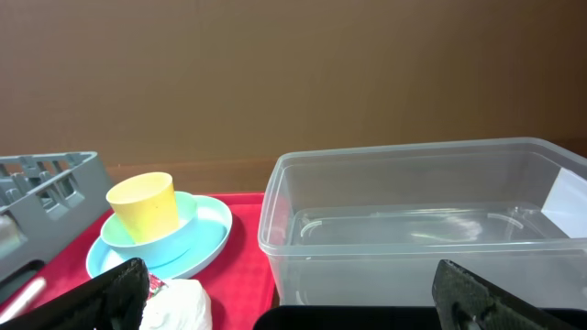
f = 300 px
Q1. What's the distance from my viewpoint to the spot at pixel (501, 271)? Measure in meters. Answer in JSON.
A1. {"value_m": 0.217}

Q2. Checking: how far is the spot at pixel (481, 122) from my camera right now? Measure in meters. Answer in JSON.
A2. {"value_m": 0.569}

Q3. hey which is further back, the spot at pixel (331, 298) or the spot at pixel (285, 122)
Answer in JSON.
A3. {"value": "spot at pixel (285, 122)"}

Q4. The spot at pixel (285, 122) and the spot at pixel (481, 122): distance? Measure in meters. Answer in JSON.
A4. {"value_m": 0.379}

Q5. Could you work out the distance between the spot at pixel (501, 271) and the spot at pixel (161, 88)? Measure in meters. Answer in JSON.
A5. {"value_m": 0.616}

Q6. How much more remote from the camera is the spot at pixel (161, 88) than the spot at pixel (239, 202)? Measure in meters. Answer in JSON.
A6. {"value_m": 0.139}

